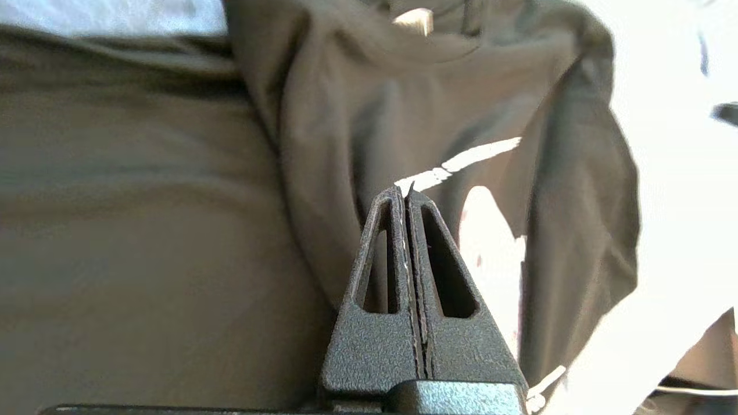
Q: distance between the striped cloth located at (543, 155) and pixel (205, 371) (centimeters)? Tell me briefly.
This image doesn't seem to have a striped cloth in it.

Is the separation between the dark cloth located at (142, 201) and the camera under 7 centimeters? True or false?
False

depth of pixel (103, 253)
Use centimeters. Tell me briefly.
In camera coordinates, pixel (103, 253) has a depth of 13.1 centimeters.

